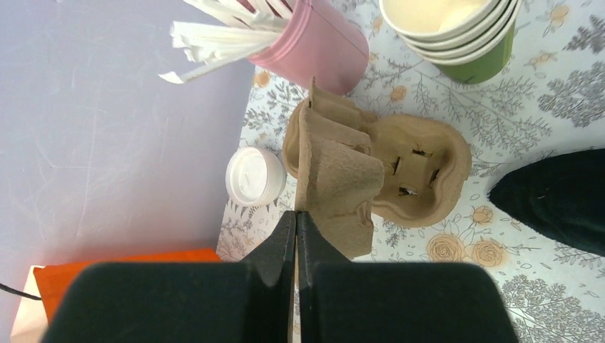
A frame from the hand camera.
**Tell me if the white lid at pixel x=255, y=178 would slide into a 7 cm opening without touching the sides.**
No.

